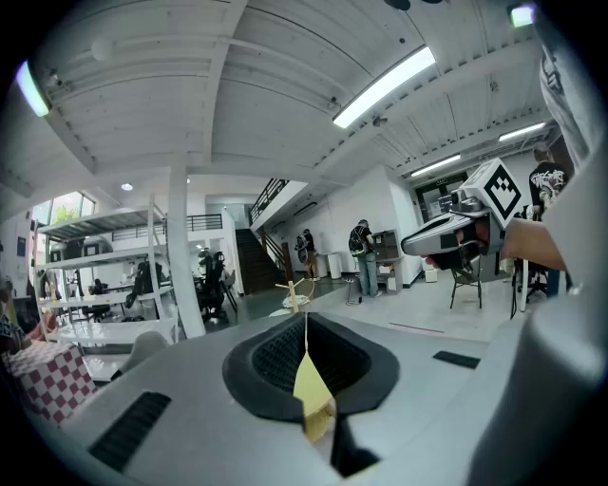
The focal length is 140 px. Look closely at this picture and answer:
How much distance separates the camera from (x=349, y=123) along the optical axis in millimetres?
1256

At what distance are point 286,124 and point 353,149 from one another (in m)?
1.191

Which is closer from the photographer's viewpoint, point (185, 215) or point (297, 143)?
point (185, 215)

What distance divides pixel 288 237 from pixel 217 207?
14.824 ft

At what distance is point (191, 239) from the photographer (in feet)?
18.772

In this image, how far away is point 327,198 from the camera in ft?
14.086

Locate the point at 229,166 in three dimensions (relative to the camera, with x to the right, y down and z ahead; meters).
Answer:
(-1.152, -1.159, 1.905)

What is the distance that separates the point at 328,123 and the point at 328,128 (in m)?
0.097

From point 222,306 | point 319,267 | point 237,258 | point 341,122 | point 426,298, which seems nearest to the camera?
point 341,122

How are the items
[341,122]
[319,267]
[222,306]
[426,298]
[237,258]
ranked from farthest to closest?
[319,267], [237,258], [222,306], [426,298], [341,122]

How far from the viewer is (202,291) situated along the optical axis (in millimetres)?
2108

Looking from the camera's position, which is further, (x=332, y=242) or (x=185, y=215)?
(x=332, y=242)

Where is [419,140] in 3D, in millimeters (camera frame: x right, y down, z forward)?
(2231, -1987, 1981)

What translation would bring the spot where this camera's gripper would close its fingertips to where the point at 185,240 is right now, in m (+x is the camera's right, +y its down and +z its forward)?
(-1.531, -0.070, 1.420)

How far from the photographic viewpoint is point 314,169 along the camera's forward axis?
281.6cm

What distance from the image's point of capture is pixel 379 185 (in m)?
2.949

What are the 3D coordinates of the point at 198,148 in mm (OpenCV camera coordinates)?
(-1563, -1376, 1594)

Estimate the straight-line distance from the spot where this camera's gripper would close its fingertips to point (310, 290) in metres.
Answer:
3.173

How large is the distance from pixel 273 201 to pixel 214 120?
322.6 centimetres

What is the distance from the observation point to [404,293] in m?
2.404

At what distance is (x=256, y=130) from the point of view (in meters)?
1.599

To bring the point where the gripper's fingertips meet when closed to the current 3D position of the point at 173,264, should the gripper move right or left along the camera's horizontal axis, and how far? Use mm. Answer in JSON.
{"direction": "left", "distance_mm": 1581}

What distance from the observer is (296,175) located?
8.510ft

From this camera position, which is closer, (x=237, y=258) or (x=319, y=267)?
(x=237, y=258)

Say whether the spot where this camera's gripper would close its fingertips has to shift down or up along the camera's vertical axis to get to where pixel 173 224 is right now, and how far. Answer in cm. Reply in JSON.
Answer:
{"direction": "up", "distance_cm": 27.1}

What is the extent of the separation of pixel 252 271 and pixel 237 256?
93.3 cm

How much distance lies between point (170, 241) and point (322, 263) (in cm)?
376.0
